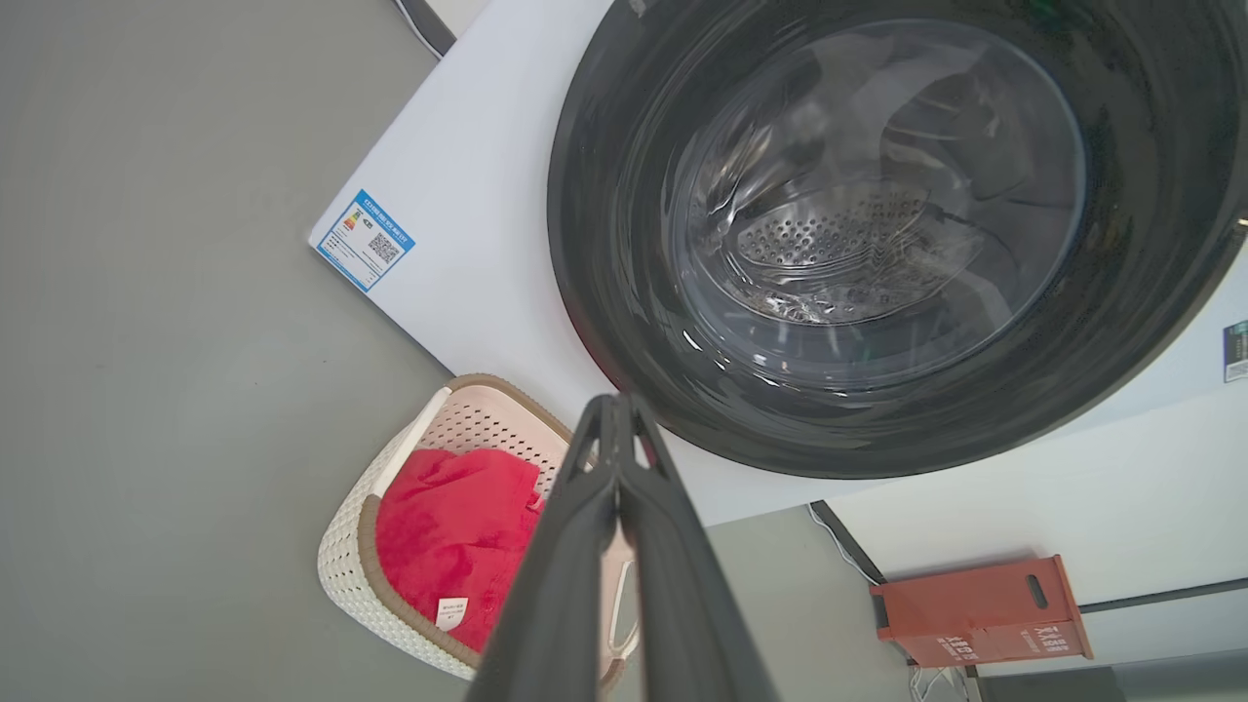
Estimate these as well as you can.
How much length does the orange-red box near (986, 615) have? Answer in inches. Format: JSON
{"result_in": 21.1}
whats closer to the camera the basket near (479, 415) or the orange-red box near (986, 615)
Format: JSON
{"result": "basket"}
